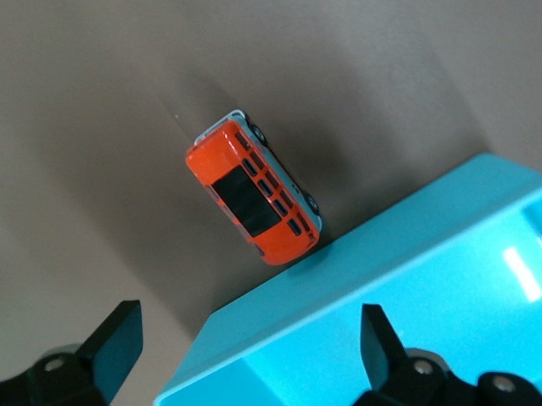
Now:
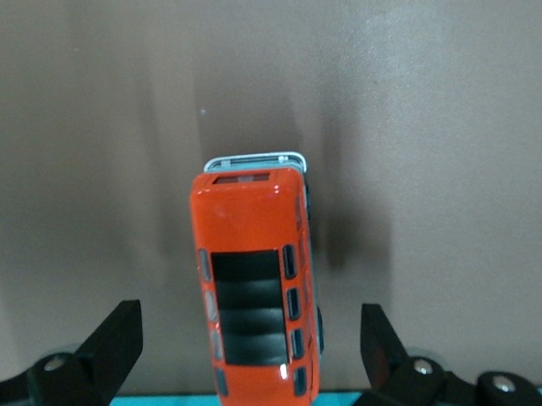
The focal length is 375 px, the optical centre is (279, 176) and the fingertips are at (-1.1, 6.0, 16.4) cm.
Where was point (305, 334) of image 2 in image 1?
[284, 202]
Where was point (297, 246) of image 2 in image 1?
[250, 158]
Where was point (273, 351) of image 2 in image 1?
[269, 216]
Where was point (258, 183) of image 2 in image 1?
[212, 137]
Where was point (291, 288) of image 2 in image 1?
[258, 180]
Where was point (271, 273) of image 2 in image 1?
[243, 177]
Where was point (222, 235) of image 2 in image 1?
[211, 172]
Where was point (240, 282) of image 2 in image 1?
[232, 190]
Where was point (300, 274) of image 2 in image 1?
[262, 171]
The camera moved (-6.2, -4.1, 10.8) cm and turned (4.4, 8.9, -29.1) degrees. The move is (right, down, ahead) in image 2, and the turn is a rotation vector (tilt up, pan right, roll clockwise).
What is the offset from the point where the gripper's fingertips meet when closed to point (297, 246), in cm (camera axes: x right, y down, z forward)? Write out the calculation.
Same point in image 1: (250, 158)
Lens distortion: small
Without the rotation = (250, 158) rotated by (-4.4, -8.9, 29.1) degrees = (198, 159)
Shift in x = 198 − 297 = -99 px
Pixels from centre = 198 − 279 = -81 px
Depth = (focal length × move right − pixels from centre × move ahead) ÷ shift = (375 × (-6.2) − (-81) × 10.8) ÷ (-99) = (-2325 − (-874.8)) ÷ (-99) = -1450.2 ÷ (-99) = 14.6 cm
Right of the camera = (x − centre x) × depth ÷ focal length = (297 − 279) × 14.6 ÷ 375 = 0.7 cm
Down from the camera = (y − centre y) × depth ÷ focal length = (246 − 176) × 14.6 ÷ 375 = 2.7 cm
Offset = (right, down, depth) − fingertips = (0.7, 2.7, 14.6) − (-1.1, 6.0, 16.4) = (1.8, -3.3, -1.8) cm
Is that point where the fingertips would close? no
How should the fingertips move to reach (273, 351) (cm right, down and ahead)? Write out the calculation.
Same point in image 1: (269, 216)
Lens distortion: small
Without the rotation = (269, 216) rotated by (-4.4, -8.9, 29.1) degrees = (186, 220)
Shift in y = 220 − 351 = -131 px
Pixels from centre = 220 − 176 = 44 px
Depth = (focal length × move down − pixels from centre × move ahead) ÷ shift = (375 × (-4.1) − 44 × 10.8) ÷ (-131) = (-1537.5 − 475.2) ÷ (-131) = -2012.7 ÷ (-131) = 15.4 cm
Right of the camera = (x − centre x) × depth ÷ focal length = (273 − 279) × 15.4 ÷ 375 = -0.2 cm
Down from the camera = (y − centre y) × depth ÷ focal length = (351 − 176) × 15.4 ÷ 375 = 7.2 cm
Offset = (right, down, depth) − fingertips = (-0.2, 7.2, 15.4) − (-1.1, 6.0, 16.4) = (0.9, 1.2, -1.0) cm
Is that point where the fingertips would close? maybe
